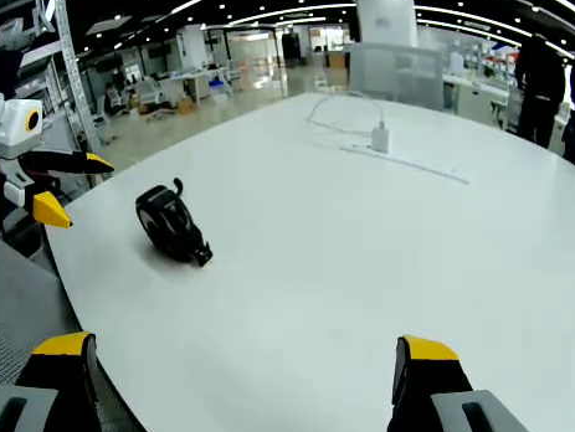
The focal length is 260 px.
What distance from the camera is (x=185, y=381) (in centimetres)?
18.8

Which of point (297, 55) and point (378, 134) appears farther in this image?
point (297, 55)

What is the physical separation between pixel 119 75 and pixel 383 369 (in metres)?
6.102

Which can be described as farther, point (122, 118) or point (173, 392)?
point (122, 118)

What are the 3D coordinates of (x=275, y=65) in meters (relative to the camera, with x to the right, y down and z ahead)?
(-0.168, -3.177, 4.921)

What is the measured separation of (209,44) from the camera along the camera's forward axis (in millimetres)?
4601

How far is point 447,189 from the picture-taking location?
1.350 feet

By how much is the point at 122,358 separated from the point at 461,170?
64.0 centimetres

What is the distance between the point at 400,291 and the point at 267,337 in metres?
0.147

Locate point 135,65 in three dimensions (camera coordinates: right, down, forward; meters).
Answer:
(-3.109, -3.239, 4.241)

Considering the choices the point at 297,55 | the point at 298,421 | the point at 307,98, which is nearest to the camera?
the point at 298,421

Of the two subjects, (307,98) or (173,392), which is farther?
(307,98)

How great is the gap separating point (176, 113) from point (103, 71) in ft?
7.403

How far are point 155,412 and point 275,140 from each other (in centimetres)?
58.7

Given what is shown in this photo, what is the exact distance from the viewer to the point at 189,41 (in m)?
4.430

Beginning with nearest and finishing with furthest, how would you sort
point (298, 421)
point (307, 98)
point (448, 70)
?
point (298, 421), point (307, 98), point (448, 70)

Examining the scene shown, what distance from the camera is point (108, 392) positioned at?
172 millimetres

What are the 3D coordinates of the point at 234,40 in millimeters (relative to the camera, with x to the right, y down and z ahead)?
(-1005, -3738, 4618)

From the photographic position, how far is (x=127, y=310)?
0.247m

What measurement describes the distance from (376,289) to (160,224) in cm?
25.7

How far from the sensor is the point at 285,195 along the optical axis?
1.381 feet

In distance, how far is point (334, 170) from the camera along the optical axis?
1.578 feet

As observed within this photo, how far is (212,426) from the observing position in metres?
0.156
